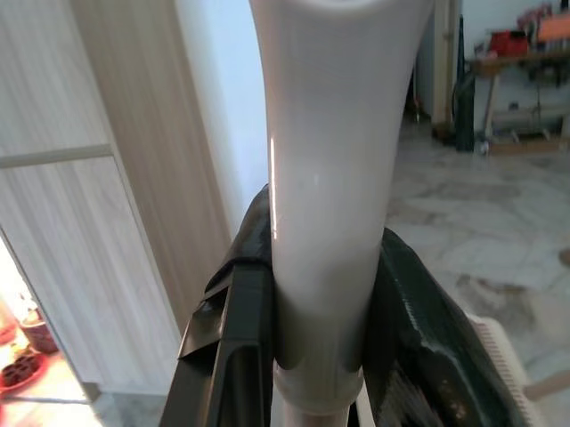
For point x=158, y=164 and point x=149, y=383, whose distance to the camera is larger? Point x=149, y=383
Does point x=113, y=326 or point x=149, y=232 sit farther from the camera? Point x=113, y=326
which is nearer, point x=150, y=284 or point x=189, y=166 Point x=150, y=284
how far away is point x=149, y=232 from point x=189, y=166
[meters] 0.278 metres
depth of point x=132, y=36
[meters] 0.823 metres
